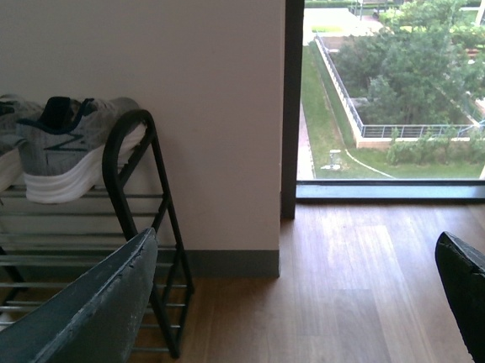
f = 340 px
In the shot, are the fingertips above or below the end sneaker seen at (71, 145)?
below
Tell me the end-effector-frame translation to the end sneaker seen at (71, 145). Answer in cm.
26.8 centimeters to the left; 12.7 centimeters down; 31.4 centimeters forward
